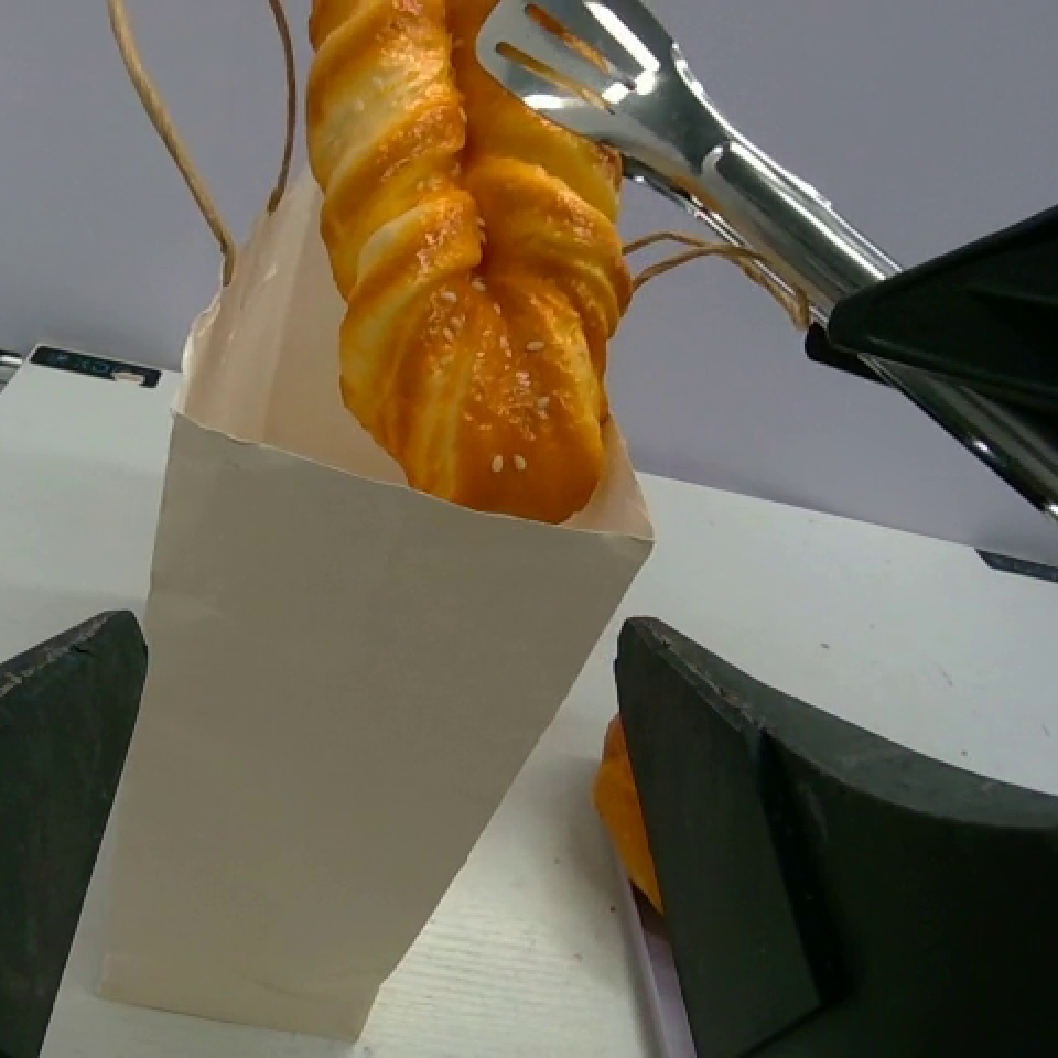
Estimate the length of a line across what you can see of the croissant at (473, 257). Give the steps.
Real size ≈ 8.4 cm
Opposite edges: (334, 271), (619, 243)
Size in the image = √((619 - 334)² + (271 - 243)²) = 286 px
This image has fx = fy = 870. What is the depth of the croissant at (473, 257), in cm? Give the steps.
Distance = focal length × real size / size in the image = 870 × 8.4 / 286 = 25.6 cm
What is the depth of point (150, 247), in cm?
72.9
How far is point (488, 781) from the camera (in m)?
0.27
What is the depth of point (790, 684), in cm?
66.8
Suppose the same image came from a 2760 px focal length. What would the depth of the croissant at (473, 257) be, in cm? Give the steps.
Distance = focal length × real size / size in the image = 2760 × 8.4 / 286 = 81.1 cm
